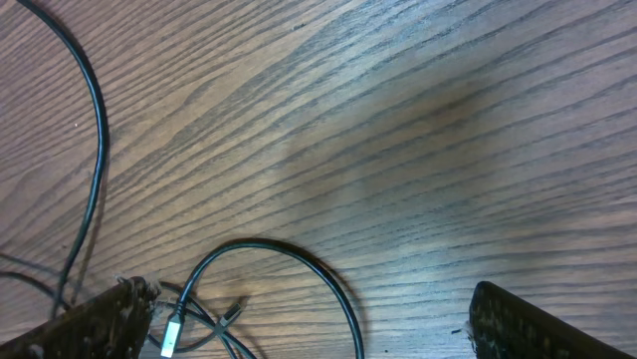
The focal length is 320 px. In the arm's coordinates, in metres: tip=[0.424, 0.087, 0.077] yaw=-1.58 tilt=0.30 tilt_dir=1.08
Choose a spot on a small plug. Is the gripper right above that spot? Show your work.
Small plug: pixel (175, 322)
Spot straight below the gripper: (357, 200)
Offset right in the image: about -0.116 m
Offset up in the image: about -0.094 m
Image right, in the arm's axes = (cos(yaw), sin(yaw)) = (cos(-1.58), sin(-1.58)) = (-0.009, -1.000)
Image up, in the arm's axes = (-sin(yaw), cos(yaw)) = (1.000, -0.009)
Move = offset right * image right + offset up * image up = -0.116 * (-0.009, -1.000) + (-0.094) * (1.000, -0.009) = (-0.093, 0.117) m
New position = tip + move = (0.424, 0.087) + (-0.093, 0.117) = (0.331, 0.204) m
Length of the move = sqrt((-0.093)^2 + 0.117^2) = 0.149 m
Lined up (within 0.02 m)? 0.149 >= 0.02, so no
